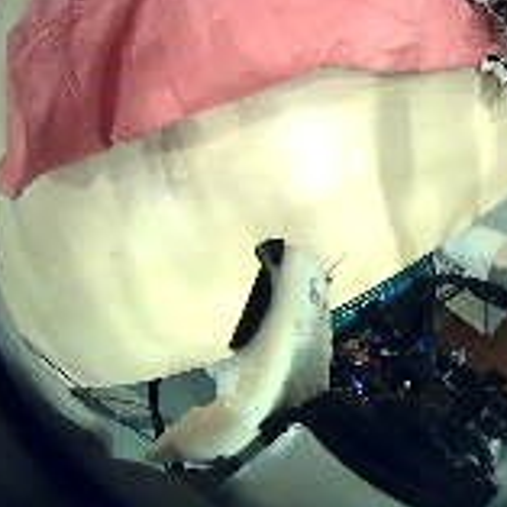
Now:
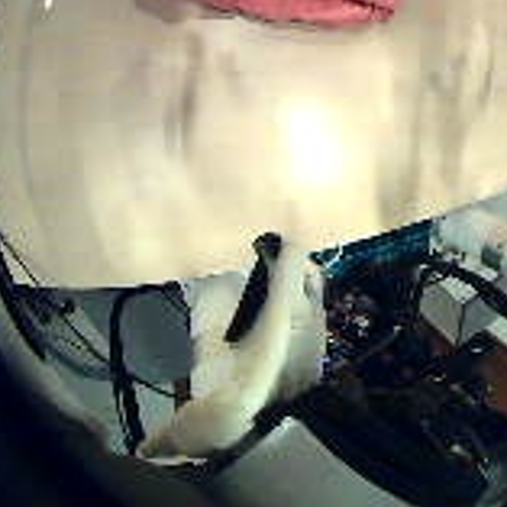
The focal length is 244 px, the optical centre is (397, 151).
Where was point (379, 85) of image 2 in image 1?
[341, 143]
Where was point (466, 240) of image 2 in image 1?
[472, 262]
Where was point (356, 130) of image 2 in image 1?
[327, 200]
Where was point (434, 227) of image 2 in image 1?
[438, 252]
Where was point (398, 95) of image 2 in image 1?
[367, 146]
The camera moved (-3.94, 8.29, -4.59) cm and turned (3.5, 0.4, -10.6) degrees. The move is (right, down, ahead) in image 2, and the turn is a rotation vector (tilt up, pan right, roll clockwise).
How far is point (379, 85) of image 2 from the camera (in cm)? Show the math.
In image 1: (341, 143)
Lens distortion: small
With the camera's turn undone = (341, 143) rotated by (-3.5, -0.4, 10.6) degrees = (340, 147)
Shift in y = 147 - 85 = 62 px
Pixels from centre = 147 - 151 = -4 px
Depth = (focal length · move down - pixels from centre · move ahead) / shift = (244 · 8.29 - (-4) · (-4.59)) / 62 = (2022.76 - 18.36) / 62 = 2004.4 / 62 = 32.3 cm
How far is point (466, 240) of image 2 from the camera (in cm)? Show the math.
In image 1: (472, 262)
Lens distortion: too large to triangulate
Depth by eye ≈ 44.8 cm
